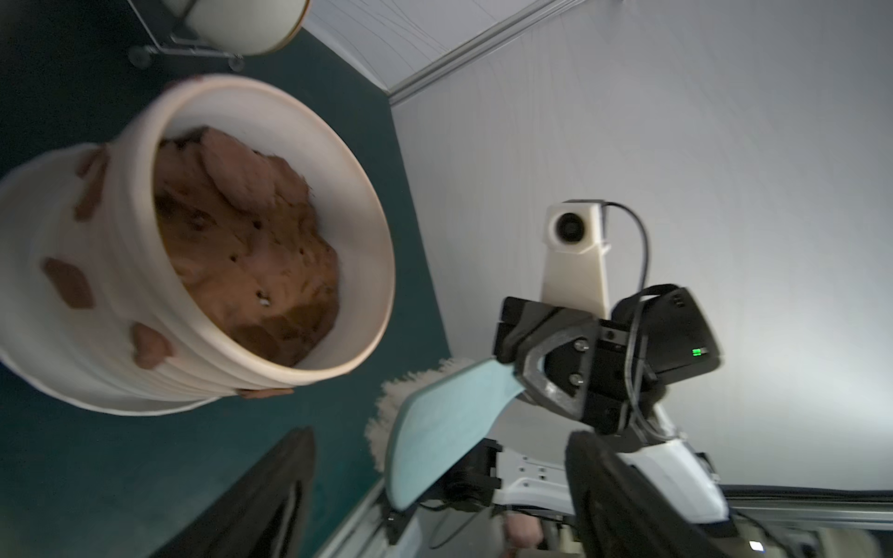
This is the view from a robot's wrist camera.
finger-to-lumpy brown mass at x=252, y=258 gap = 208 mm
